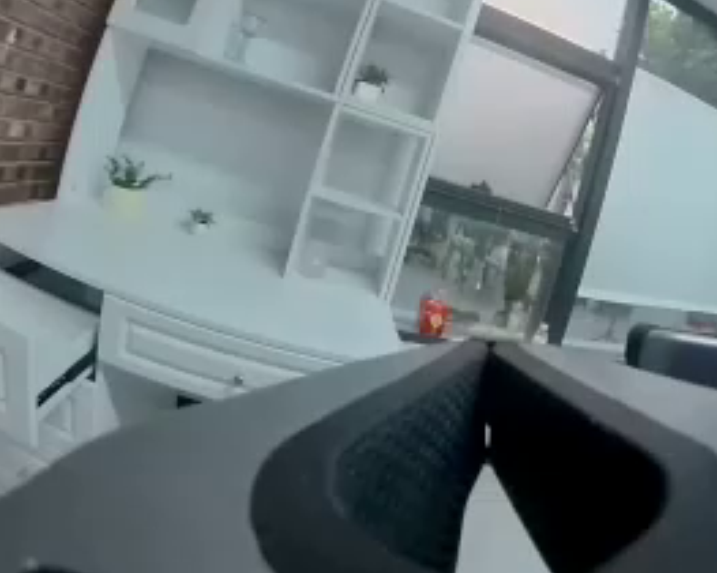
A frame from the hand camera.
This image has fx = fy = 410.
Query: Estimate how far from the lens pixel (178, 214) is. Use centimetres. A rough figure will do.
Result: ~137 centimetres
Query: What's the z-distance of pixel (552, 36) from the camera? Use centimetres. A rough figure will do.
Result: ~150 centimetres
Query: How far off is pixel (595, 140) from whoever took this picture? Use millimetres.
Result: ~1705 millimetres
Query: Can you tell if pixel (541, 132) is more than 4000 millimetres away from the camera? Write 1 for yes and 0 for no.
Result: 0
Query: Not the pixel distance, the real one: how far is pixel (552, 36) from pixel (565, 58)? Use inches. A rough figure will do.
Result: ~5 inches
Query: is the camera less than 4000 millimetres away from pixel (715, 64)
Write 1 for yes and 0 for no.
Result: 1
